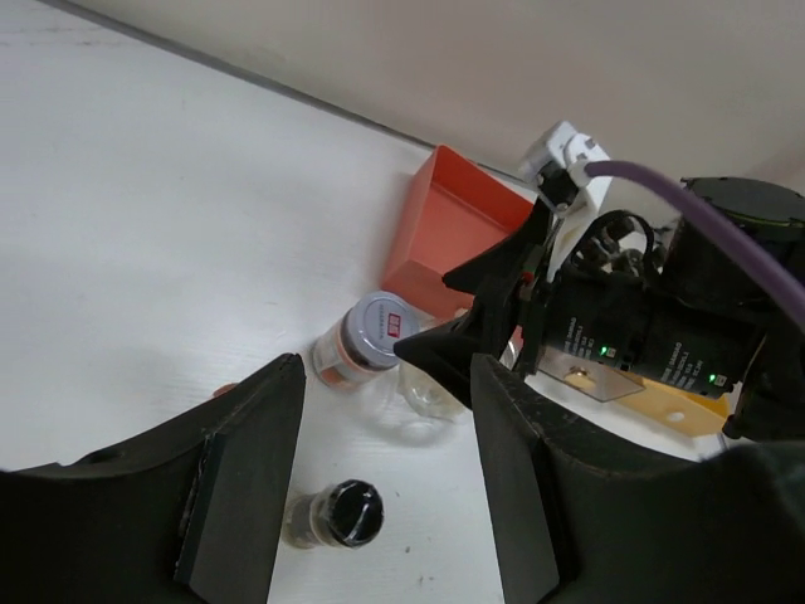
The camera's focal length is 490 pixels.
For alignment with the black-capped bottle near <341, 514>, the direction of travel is left.
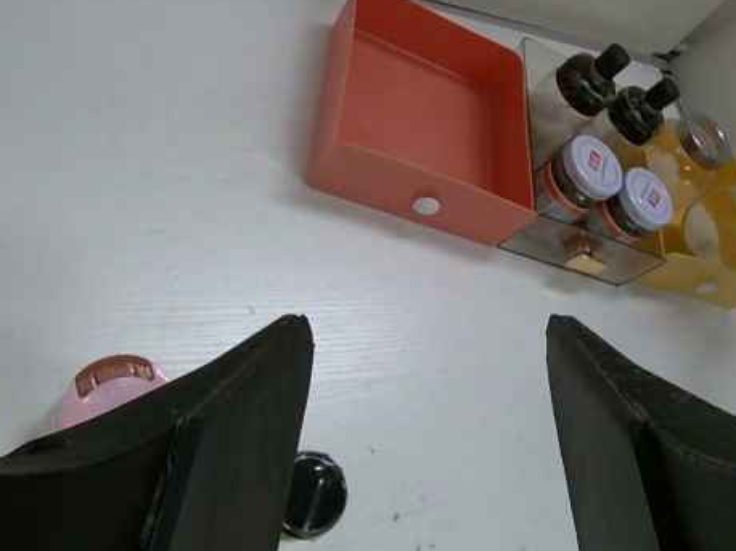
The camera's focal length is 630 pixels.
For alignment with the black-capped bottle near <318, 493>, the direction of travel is left.
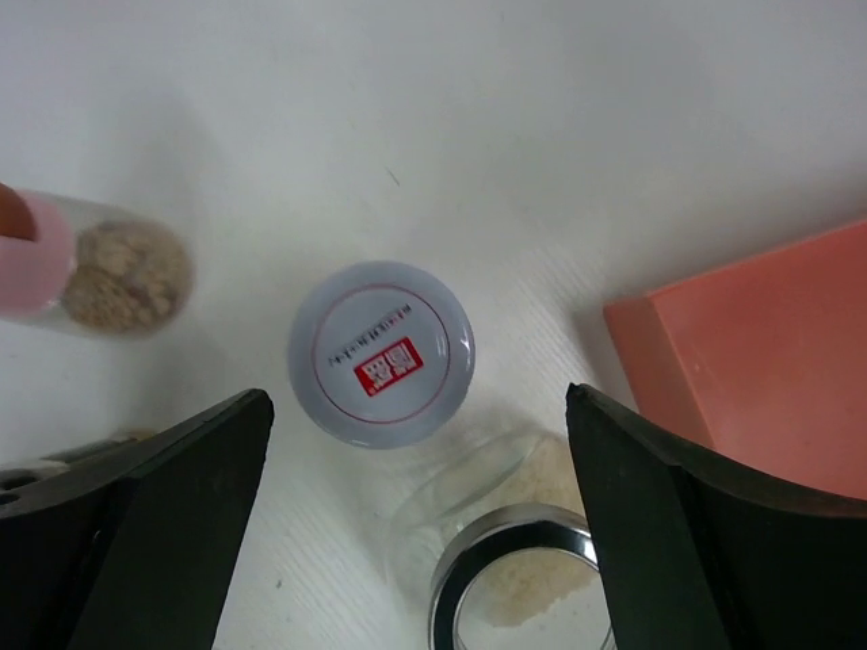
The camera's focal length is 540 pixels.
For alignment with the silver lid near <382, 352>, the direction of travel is left.
